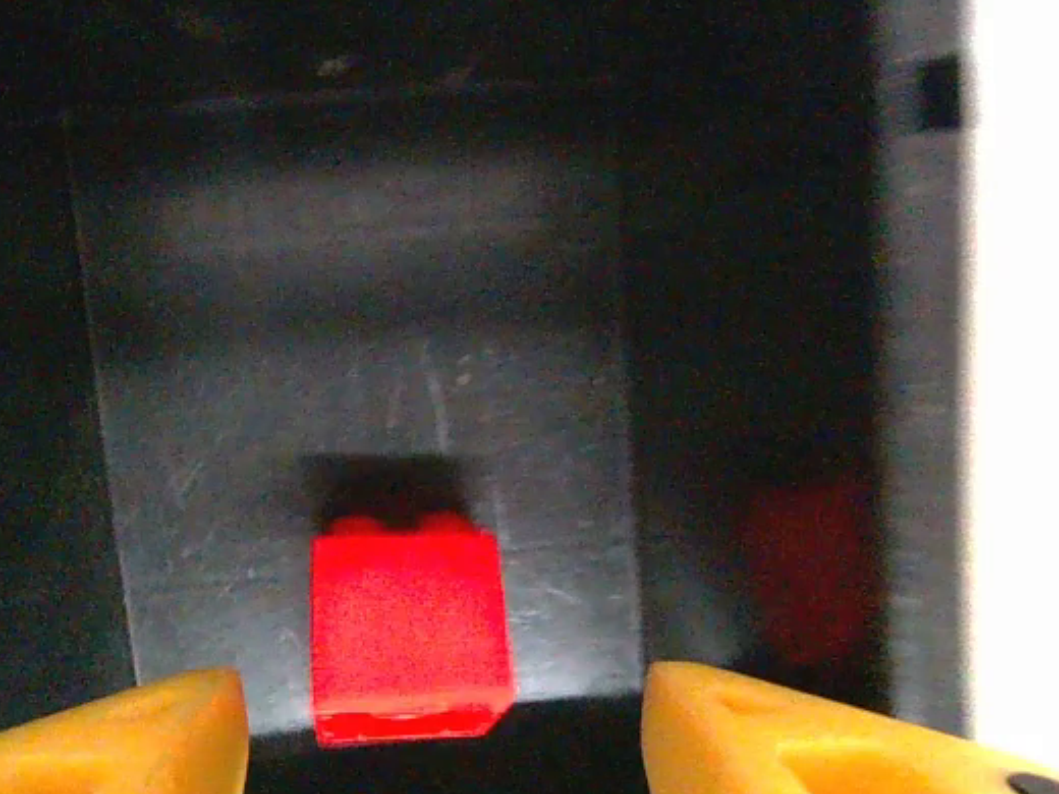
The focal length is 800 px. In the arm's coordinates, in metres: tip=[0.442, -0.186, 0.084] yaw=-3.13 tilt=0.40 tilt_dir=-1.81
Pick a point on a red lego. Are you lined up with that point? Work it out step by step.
Red lego: at (408, 624)
Spot straight below the gripper: (422, 611)
Gap right in the picture ≈ -0.002 m
Gap up in the picture ≈ -0.002 m
Picture right, in the arm's axes = (cos(yaw), sin(yaw)) = (cos(-3.13), sin(-3.13)) = (-1.000, -0.012)
Picture up, in the arm's axes = (-sin(yaw), cos(yaw)) = (0.012, -1.000)
Move = gap right × picture right + gap up × picture up = -0.002 × (-1.000, -0.012) + (-0.002) × (0.012, -1.000) = (0.002, 0.002) m
Goal = tip + move = (0.442, -0.186) + (0.002, 0.002) = (0.444, -0.184) m
Length of the move = √(0.002² + 0.002²) = 0.003 m
Lined up (within 0.02 m)? 0.003 < 0.02, so yes
